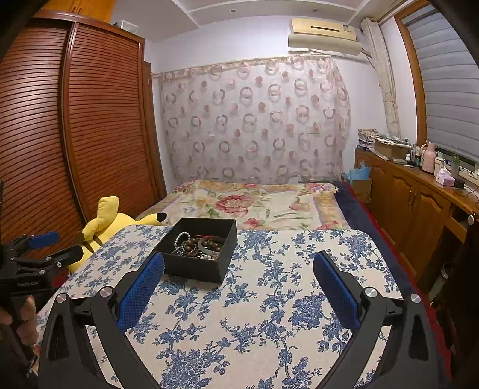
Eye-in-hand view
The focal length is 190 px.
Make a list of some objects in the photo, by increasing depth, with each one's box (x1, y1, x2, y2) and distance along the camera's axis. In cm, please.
- floral blanket: [58, 225, 401, 389], 21.1 cm
- black open box: [154, 218, 237, 284], 27.9 cm
- yellow plush toy: [68, 196, 161, 273], 63.6 cm
- floral blanket: [137, 180, 349, 230], 110.4 cm
- cardboard box: [351, 178, 372, 204], 154.3 cm
- patterned curtain: [160, 56, 350, 184], 192.6 cm

